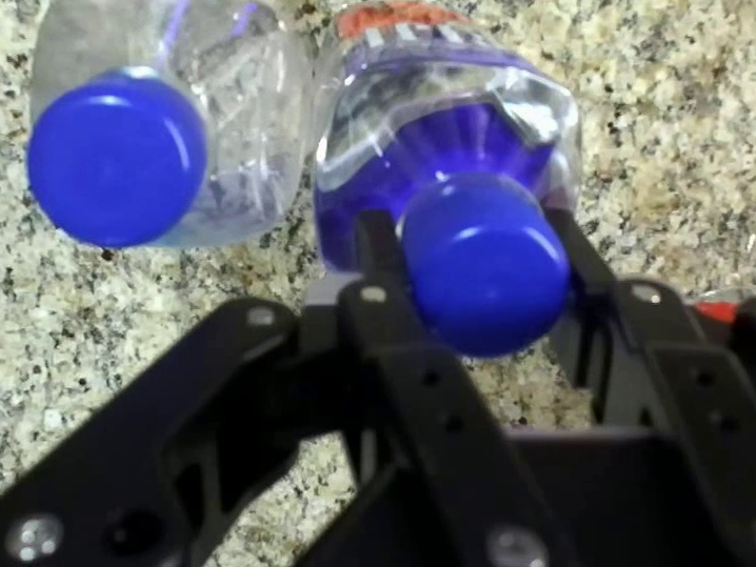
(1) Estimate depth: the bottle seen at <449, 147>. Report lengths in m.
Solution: Close to 0.168 m.
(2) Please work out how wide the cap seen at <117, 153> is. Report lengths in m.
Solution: roughly 0.029 m
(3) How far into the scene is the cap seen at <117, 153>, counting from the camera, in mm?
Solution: Approximately 127 mm.
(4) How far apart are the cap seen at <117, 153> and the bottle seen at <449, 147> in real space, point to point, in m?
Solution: It's about 0.074 m.
